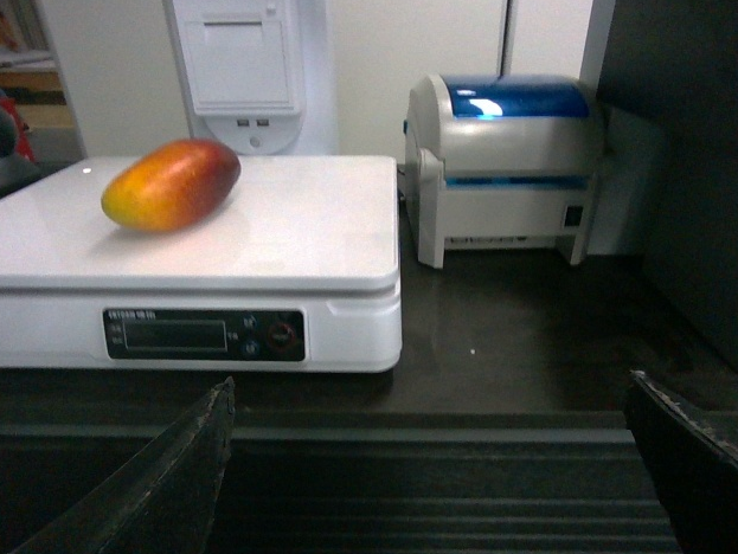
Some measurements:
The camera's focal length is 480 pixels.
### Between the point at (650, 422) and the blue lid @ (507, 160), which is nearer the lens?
point at (650, 422)

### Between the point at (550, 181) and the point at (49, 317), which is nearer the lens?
point at (49, 317)

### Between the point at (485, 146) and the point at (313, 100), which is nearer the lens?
point at (485, 146)

